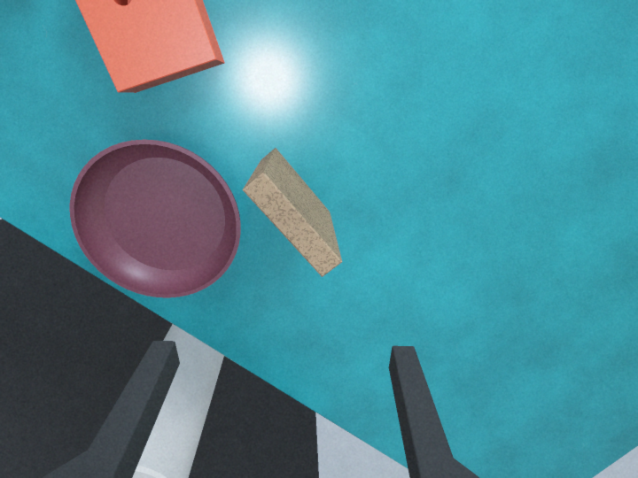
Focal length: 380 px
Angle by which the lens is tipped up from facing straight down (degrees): 21
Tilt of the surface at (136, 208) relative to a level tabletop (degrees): 0
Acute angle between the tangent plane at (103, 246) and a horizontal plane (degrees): 53
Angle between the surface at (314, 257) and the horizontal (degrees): 1
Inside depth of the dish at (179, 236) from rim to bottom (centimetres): 2
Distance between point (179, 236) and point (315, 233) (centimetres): 14
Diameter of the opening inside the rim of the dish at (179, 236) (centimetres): 11
